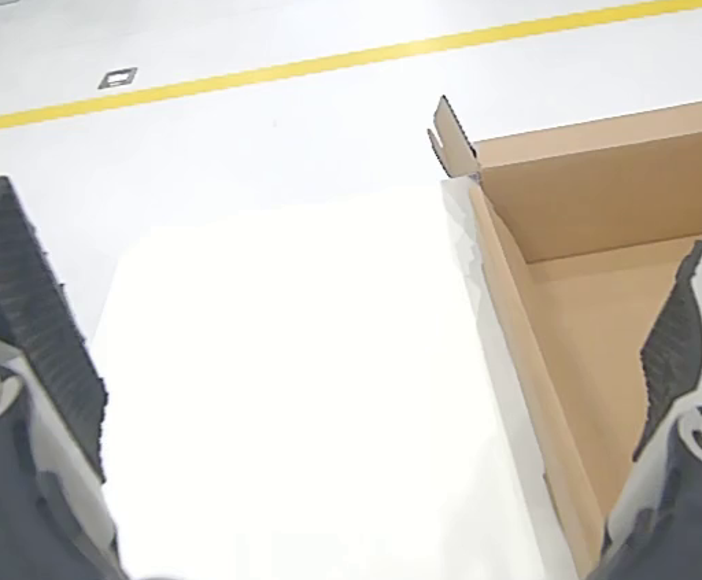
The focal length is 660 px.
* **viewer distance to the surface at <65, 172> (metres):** 1.9
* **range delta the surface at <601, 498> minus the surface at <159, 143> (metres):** -1.6
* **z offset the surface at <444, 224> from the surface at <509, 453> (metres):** 0.1
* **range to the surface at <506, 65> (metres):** 1.9
